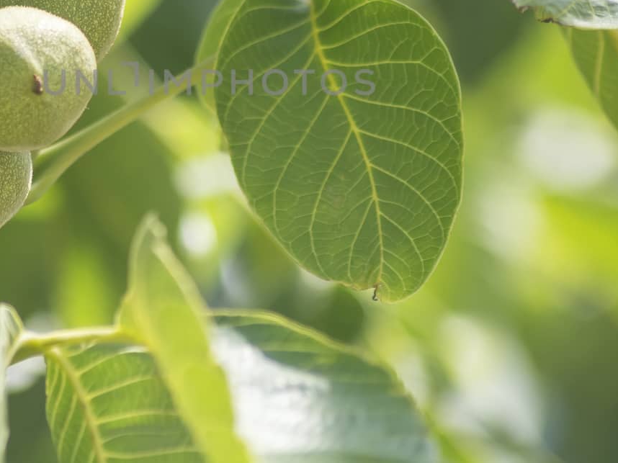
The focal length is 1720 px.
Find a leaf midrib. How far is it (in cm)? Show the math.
Location: (360, 149)
Endpoints: (312, 6), (381, 282)
Size in pixels = sqrt((381 - 312)**2 + (282 - 6)**2) = 284 px
Physical size ~ 6.8 cm
Depth = focal length * physical size / size in pixels = 1720 * 6.8 / 284 = 41.2 cm
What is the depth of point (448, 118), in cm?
39.8
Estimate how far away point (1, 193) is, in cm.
38.1
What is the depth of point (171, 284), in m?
0.331
